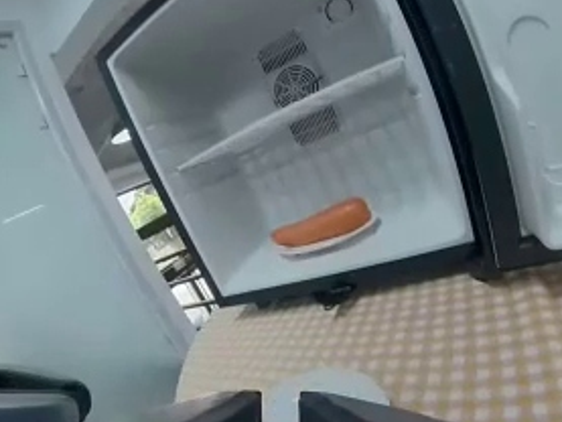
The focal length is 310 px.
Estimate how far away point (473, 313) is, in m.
0.28
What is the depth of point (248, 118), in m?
0.58
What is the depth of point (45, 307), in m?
1.21
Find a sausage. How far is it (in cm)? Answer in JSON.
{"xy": [341, 220], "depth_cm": 45.1}
